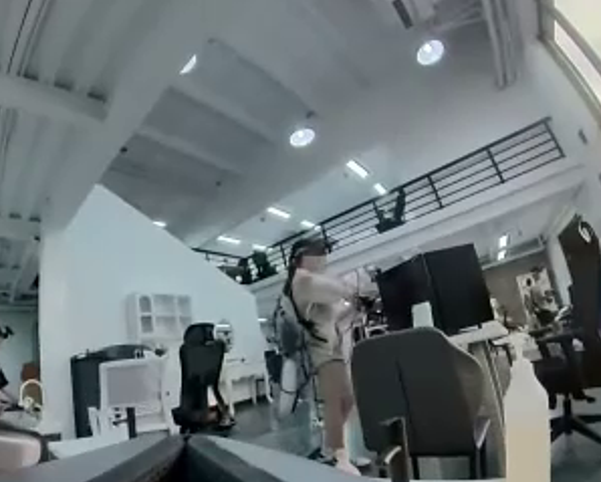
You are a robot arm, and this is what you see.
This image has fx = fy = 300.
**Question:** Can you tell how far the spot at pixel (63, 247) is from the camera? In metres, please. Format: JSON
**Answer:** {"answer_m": 2.64}

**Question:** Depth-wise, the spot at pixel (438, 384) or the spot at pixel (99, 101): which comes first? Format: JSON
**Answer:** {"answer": "spot at pixel (438, 384)"}

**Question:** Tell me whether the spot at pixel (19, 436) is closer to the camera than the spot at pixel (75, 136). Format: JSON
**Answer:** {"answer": true}

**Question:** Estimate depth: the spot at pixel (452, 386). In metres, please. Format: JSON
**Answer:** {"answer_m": 0.88}

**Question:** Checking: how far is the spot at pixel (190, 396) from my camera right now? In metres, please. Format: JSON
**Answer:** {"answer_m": 2.00}

